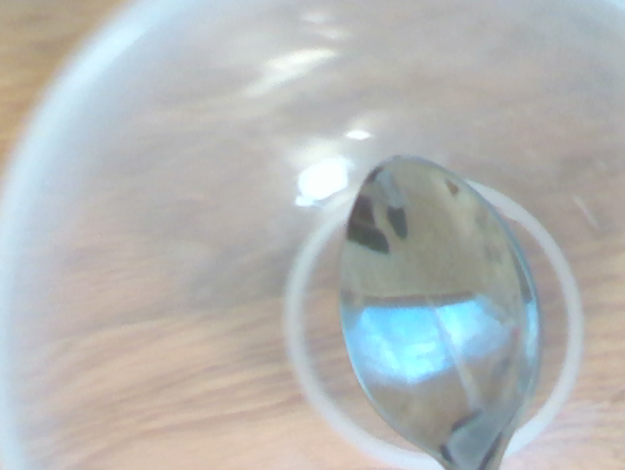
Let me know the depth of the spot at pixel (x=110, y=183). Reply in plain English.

Close to 27.1 centimetres.

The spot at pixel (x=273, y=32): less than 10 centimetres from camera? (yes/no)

no

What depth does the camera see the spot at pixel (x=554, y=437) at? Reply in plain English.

24.6 centimetres, roughly.

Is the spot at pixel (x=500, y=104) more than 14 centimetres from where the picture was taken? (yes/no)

yes

